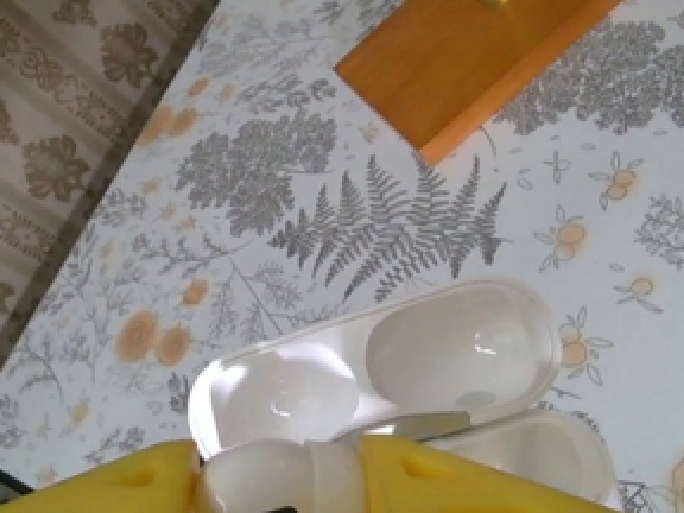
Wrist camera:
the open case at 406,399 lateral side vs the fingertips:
right
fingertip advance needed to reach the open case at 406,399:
0.014 meters
